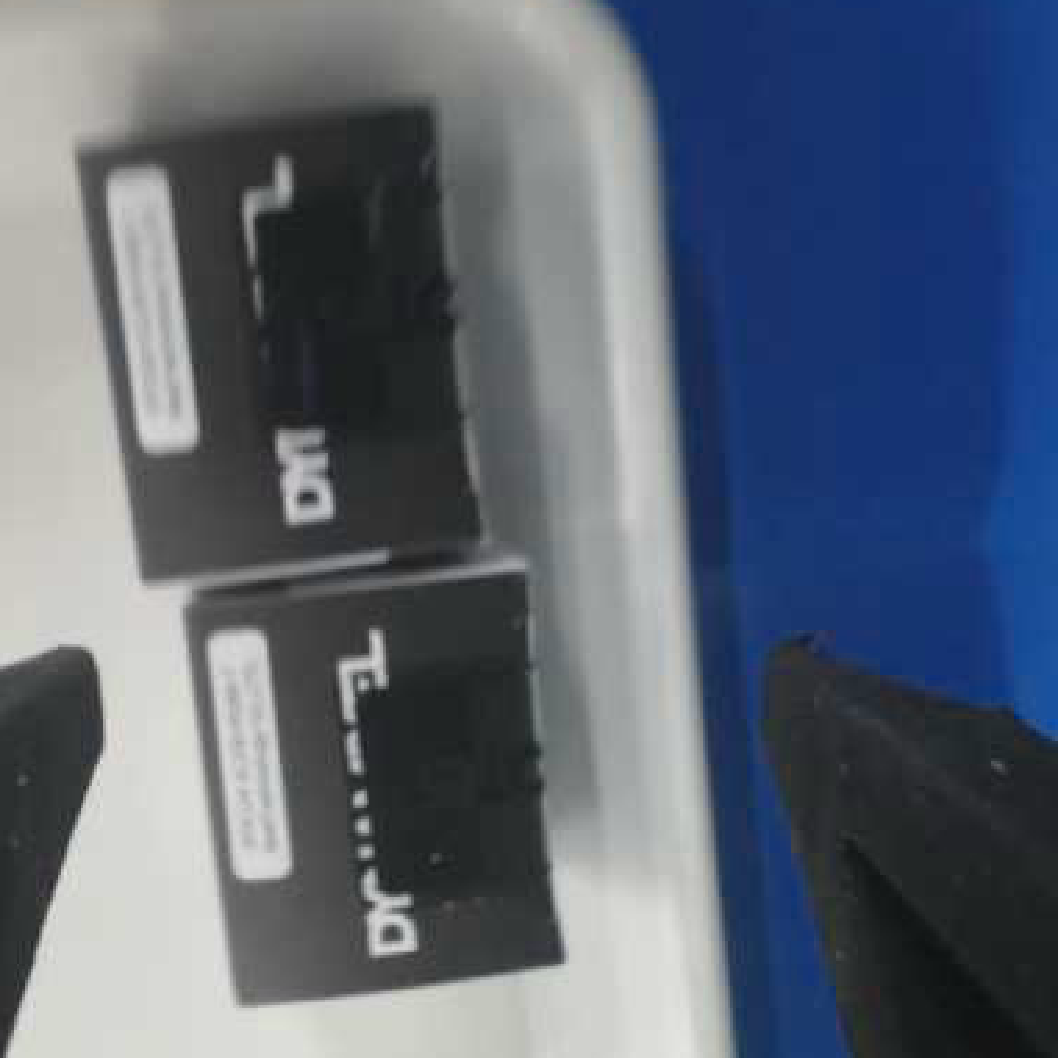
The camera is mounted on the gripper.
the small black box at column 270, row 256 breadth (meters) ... 0.04
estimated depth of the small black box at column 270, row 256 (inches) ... 9
